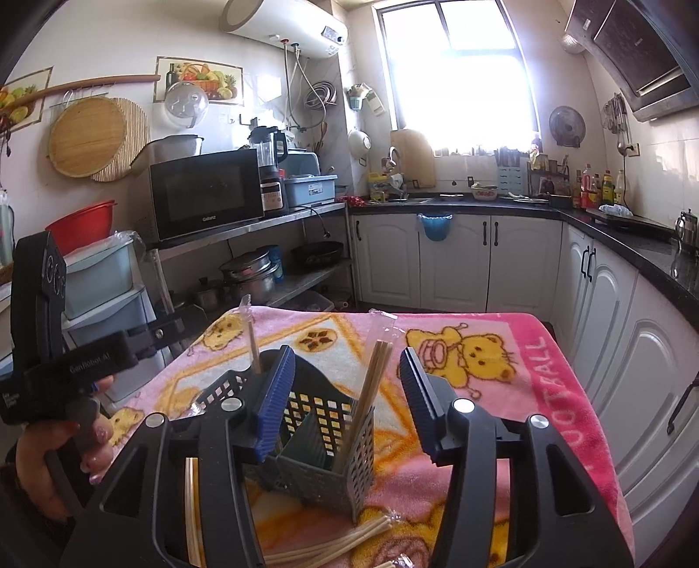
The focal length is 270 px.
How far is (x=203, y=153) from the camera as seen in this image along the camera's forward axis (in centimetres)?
109.4

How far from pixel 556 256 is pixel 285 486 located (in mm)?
1494

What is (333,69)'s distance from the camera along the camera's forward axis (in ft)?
4.919

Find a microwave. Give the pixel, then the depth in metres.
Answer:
(205, 197), 0.766 metres

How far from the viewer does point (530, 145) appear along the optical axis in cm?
136.9

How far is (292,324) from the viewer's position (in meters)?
0.635

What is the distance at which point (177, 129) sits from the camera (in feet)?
3.037

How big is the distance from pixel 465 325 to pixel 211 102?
154.1cm

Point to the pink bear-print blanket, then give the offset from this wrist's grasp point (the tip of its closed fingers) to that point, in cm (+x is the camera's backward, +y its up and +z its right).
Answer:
(489, 363), offset (-27.2, -9.4, 24.4)

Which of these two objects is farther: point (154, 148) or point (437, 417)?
point (154, 148)

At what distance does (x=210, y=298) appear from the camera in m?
1.084

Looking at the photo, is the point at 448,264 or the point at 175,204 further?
the point at 448,264

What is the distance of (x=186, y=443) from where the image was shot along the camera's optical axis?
6.0cm

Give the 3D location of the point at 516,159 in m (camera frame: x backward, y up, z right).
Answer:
(-1.425, 0.887, 1.172)

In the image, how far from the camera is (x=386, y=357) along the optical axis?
0.206 m

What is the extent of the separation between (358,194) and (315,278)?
86.2 cm

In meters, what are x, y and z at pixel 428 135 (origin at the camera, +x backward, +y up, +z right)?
(-1.762, 1.174, 0.627)

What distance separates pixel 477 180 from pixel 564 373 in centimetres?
168.8

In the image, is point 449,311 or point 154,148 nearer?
point 154,148
